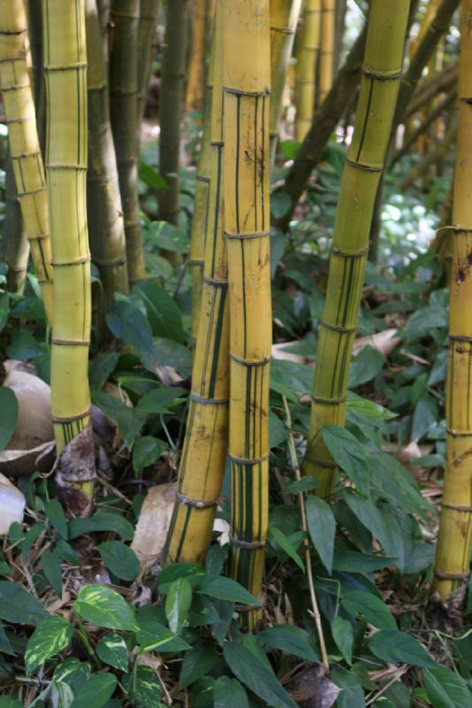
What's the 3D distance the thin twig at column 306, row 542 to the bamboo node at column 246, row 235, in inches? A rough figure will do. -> Approx. 25 in.
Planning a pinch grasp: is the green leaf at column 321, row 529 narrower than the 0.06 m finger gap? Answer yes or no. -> Yes.
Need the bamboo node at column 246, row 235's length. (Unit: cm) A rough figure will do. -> Approx. 7 cm.
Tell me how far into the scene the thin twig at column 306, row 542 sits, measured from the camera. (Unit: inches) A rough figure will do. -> Approx. 86 in.
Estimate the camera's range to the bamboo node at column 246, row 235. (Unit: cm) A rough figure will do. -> Approx. 187 cm.
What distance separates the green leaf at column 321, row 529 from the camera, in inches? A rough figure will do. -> Approx. 84 in.
